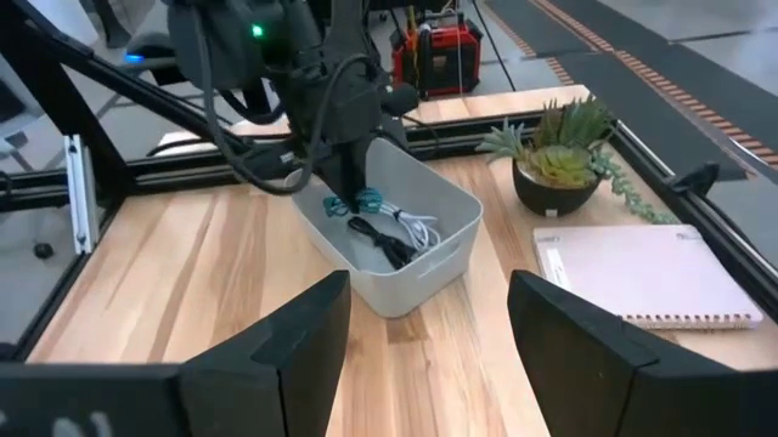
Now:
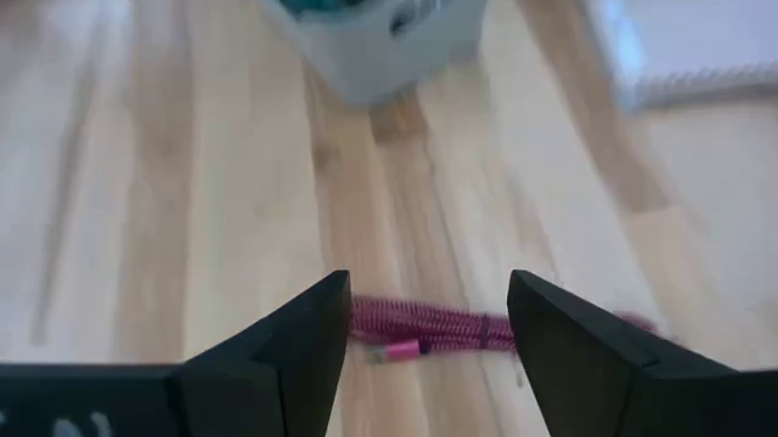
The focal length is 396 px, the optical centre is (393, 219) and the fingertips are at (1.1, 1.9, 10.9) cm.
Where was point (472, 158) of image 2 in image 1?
[456, 360]
